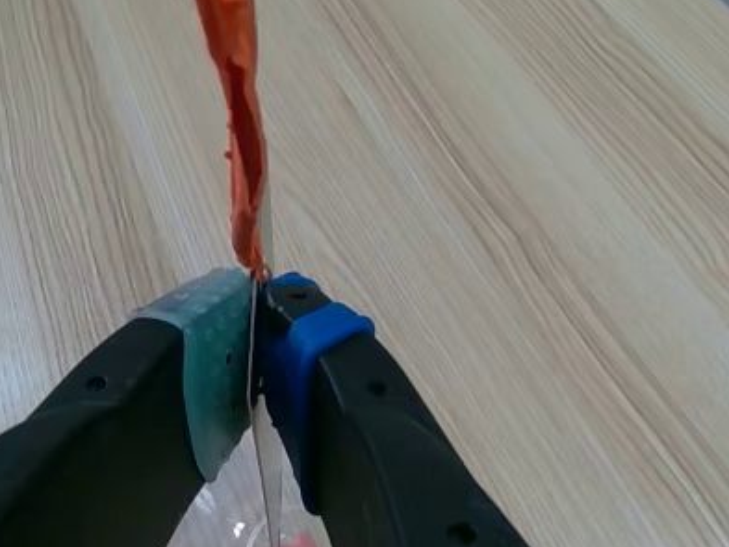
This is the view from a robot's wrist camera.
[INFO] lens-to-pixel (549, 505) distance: 331mm
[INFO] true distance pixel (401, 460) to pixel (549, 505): 281mm
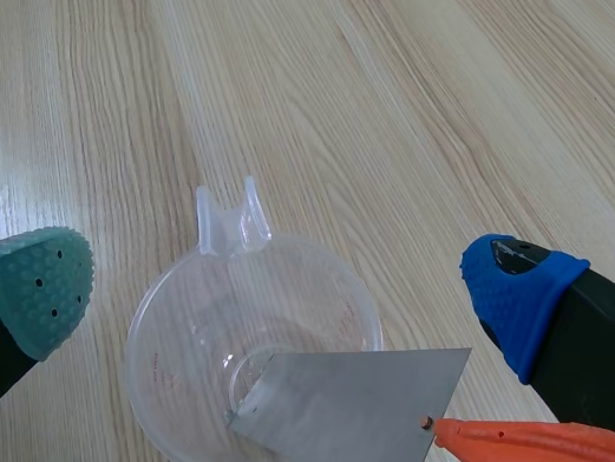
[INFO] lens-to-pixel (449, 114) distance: 333mm
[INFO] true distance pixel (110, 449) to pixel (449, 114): 299mm
